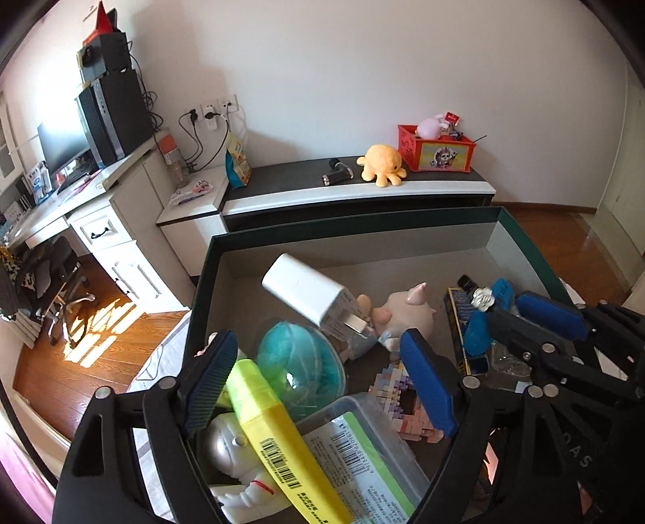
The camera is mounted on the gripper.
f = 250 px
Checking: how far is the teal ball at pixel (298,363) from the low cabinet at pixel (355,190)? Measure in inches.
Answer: Somewhere around 33.1 inches.
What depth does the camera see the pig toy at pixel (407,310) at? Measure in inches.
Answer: The depth is 5.4 inches.
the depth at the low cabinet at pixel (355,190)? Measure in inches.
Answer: The low cabinet at pixel (355,190) sits about 34.8 inches away.
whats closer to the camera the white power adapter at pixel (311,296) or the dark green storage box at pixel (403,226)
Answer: The white power adapter is in front.
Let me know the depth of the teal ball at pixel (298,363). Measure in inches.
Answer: Around 4.9 inches.
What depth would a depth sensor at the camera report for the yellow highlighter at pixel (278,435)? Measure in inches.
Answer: 3.6 inches from the camera.
